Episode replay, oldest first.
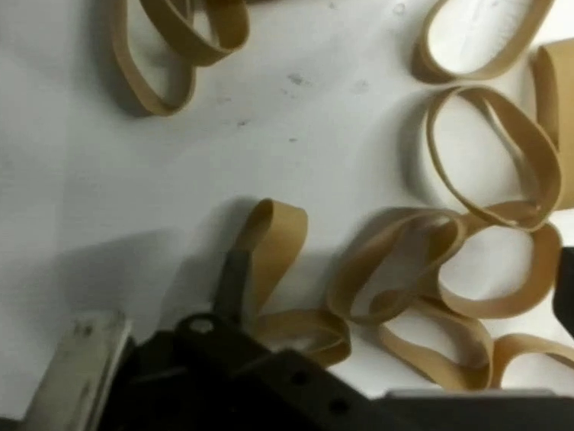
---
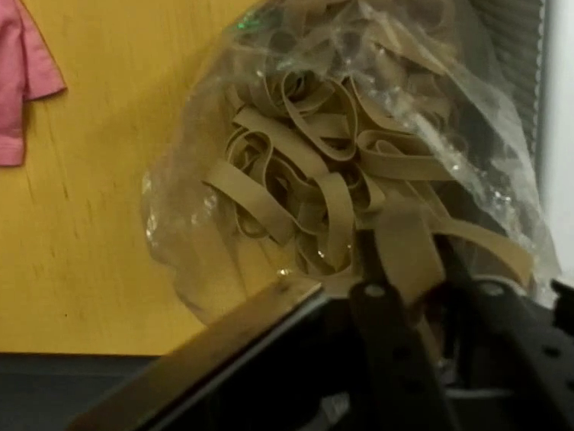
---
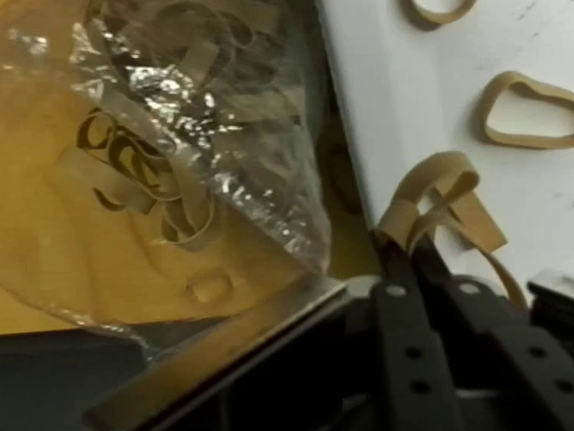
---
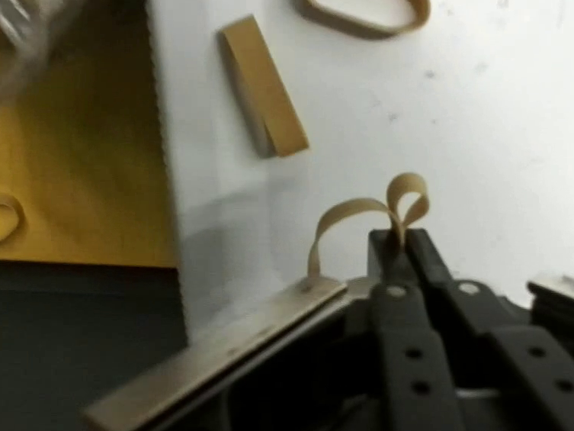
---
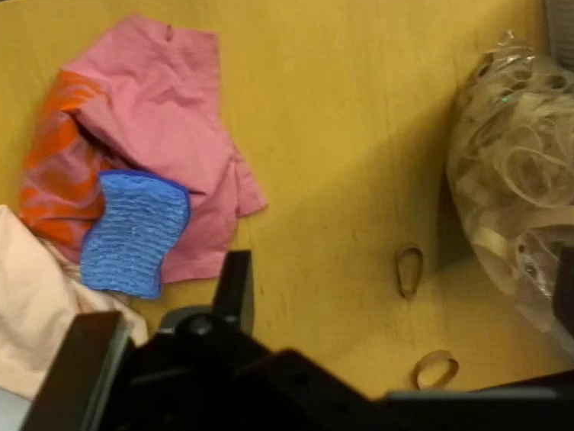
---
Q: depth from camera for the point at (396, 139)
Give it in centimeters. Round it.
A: about 50 cm
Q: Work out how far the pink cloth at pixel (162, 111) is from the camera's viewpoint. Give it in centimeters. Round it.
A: about 45 cm
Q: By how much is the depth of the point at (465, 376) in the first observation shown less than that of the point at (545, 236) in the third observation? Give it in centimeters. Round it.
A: 6 cm
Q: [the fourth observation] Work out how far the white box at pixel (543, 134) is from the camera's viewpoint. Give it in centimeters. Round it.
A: about 23 cm
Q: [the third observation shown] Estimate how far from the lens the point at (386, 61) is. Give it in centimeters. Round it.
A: about 24 cm
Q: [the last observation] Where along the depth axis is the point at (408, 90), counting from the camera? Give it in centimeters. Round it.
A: about 48 cm
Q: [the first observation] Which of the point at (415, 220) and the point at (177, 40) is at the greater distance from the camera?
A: the point at (415, 220)
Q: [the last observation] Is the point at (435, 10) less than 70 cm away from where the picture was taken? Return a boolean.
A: true
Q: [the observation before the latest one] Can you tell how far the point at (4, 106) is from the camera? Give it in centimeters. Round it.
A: about 39 cm
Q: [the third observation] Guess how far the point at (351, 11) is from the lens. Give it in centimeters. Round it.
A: about 23 cm
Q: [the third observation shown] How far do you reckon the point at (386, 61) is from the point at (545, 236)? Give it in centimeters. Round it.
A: about 12 cm
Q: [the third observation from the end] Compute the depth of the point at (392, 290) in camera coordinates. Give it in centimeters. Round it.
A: about 12 cm
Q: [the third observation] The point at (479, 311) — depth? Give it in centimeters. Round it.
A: about 11 cm
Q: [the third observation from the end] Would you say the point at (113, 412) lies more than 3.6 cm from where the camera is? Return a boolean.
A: true
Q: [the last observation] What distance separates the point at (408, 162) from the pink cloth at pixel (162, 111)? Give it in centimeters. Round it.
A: about 22 cm
